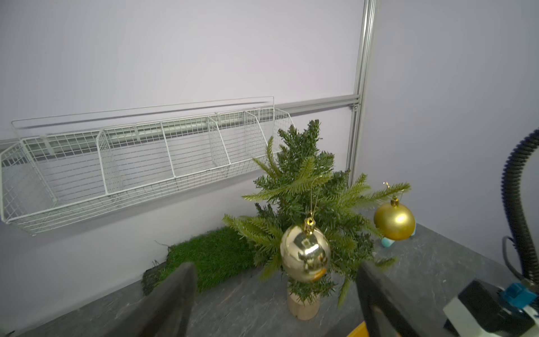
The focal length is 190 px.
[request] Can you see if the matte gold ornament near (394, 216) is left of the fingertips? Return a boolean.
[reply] false
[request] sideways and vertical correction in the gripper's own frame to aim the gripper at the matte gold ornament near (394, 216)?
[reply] right by 19.0 cm; down by 11.1 cm
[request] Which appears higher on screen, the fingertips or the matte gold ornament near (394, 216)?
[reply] the matte gold ornament near (394, 216)
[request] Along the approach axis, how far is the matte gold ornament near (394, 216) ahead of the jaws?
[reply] 16.7 cm
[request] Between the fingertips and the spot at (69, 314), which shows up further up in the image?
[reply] the fingertips
